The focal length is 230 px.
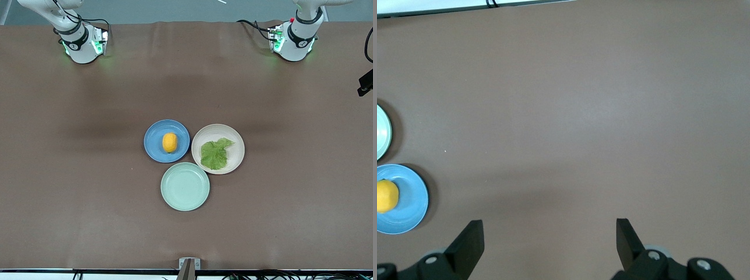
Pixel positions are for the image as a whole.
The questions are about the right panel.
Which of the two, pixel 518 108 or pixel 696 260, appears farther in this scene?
pixel 518 108

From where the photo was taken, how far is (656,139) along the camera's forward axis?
2.080ft

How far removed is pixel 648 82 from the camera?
62.7 centimetres

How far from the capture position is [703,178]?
0.637 m

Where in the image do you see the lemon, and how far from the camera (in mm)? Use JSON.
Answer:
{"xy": [385, 196], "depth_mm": 591}

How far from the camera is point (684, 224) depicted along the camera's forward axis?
0.644m

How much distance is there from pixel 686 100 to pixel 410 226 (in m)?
0.854

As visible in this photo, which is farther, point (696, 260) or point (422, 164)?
point (422, 164)

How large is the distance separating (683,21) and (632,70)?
0.633 feet

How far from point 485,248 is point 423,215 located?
197 mm

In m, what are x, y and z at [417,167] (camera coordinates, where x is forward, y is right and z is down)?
(0.646, -0.426, 0.077)

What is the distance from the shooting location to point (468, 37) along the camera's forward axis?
62.7cm

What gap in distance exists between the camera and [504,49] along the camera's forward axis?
62.7cm

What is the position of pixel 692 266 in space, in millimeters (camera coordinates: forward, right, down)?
(95, 55, 54)

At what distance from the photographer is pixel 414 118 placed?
639 millimetres

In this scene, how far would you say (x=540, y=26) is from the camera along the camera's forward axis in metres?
0.624

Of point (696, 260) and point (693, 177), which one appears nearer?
point (696, 260)

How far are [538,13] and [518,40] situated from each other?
9.4cm
